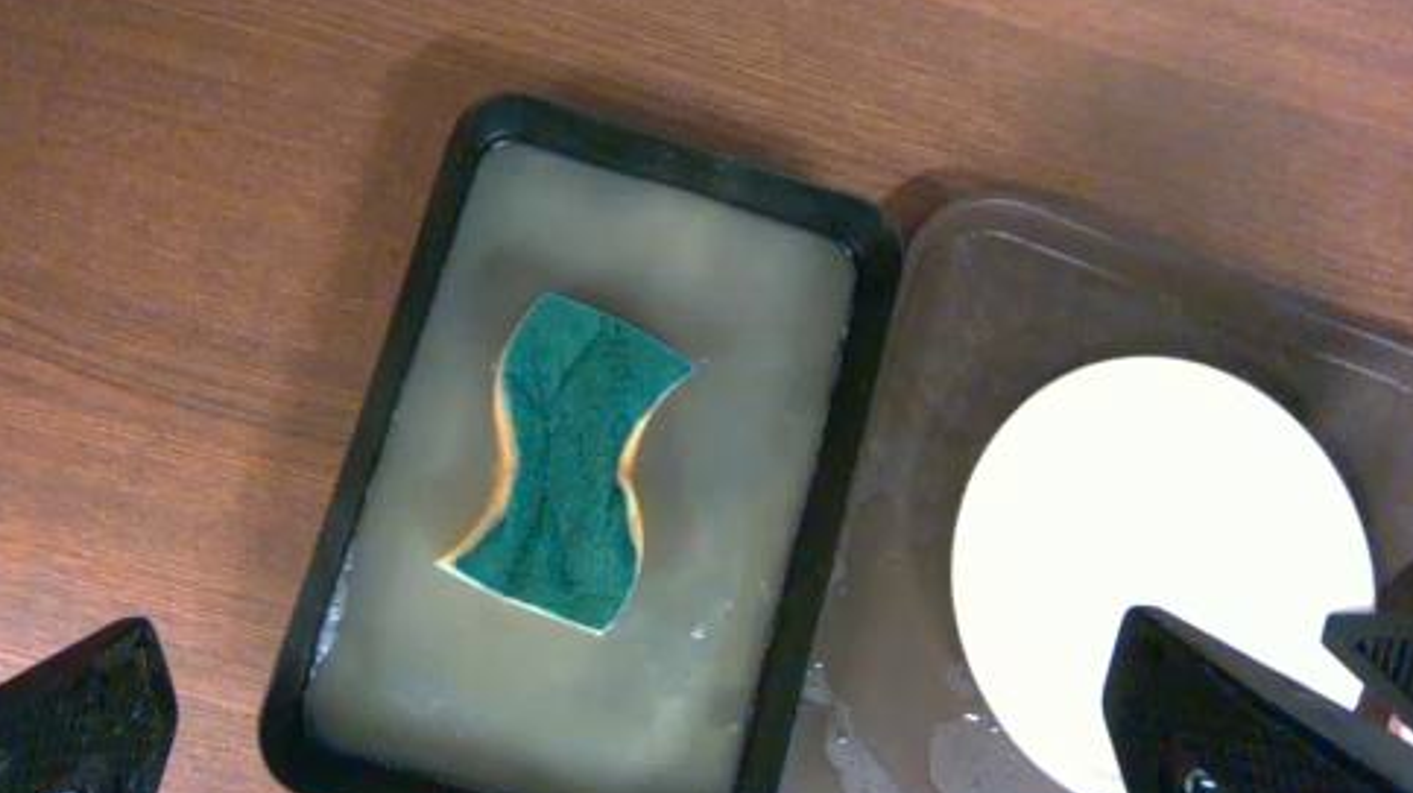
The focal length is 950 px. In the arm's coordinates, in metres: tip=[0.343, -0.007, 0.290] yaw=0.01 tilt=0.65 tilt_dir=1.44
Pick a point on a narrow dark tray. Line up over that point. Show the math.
Narrow dark tray: at (329, 776)
Spot straight below the gripper: (560, 553)
Gap right in the image ≈ -0.083 m
Gap up in the image ≈ -0.083 m
Image right, in the arm's axes = (cos(yaw), sin(yaw)) = (cos(0.01), sin(0.01)) = (1.000, 0.010)
Image up, in the arm's axes = (-sin(yaw), cos(yaw)) = (-0.010, 1.000)
Move = gap right × image right + gap up × image up = -0.083 × (1.000, 0.010) + (-0.083) × (-0.010, 1.000) = (-0.082, -0.084) m
Goal = tip + move = (0.343, -0.007) + (-0.082, -0.084) = (0.261, -0.091) m
Distance to move = √((-0.082)² + (-0.084)²) = 0.117 m
Lined up before the move (within 0.02 m)? 0.117 ≥ 0.02, so no
